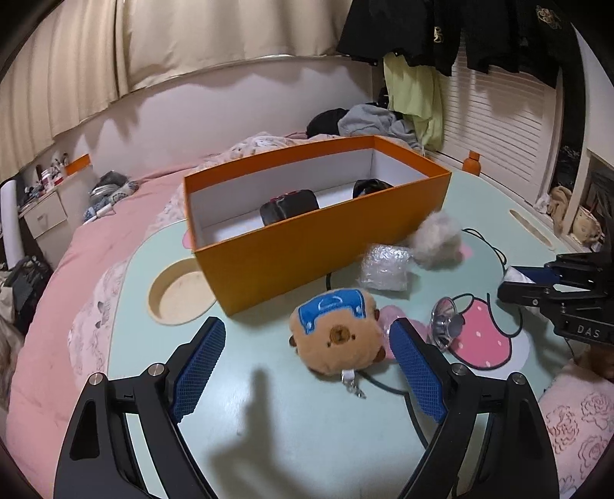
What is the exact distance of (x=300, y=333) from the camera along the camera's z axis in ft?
0.45

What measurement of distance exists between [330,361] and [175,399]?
88 mm

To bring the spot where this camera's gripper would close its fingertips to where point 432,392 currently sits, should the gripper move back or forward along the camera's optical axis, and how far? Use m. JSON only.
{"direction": "back", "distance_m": 0.067}

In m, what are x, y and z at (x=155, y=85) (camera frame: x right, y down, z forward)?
(-0.819, -0.941, 0.831)

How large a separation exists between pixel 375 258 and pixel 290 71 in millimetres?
1366

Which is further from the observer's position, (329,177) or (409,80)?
(409,80)

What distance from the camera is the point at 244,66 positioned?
0.94m

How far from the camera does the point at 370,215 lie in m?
0.17

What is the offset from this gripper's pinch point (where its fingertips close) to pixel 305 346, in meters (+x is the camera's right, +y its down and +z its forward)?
(0.000, 0.017, 0.000)

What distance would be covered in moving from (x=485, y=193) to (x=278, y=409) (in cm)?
41.7

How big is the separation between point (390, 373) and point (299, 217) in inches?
4.53

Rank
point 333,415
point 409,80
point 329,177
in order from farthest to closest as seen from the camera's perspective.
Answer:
point 409,80 → point 329,177 → point 333,415

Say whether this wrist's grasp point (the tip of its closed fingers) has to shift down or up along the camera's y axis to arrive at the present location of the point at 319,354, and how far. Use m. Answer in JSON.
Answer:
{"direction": "down", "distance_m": 0.020}

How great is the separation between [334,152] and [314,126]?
1110 mm

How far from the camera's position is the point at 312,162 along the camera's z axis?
26.0 cm

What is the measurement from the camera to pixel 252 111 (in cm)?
112.8

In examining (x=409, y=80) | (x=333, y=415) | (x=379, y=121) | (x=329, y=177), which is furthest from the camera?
(x=379, y=121)

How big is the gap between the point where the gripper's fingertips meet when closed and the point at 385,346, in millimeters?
53

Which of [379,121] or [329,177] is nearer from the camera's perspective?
[329,177]

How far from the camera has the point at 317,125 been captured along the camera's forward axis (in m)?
1.18

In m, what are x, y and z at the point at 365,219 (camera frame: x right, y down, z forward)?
(0.045, -0.029, 0.173)

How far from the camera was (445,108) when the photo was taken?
0.76 m

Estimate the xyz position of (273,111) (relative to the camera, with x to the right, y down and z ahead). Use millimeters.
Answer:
(-184, -841, 1167)

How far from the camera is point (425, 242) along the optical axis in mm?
184

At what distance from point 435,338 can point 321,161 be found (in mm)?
224

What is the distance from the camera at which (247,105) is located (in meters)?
1.10

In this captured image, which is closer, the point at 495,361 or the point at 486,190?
the point at 495,361
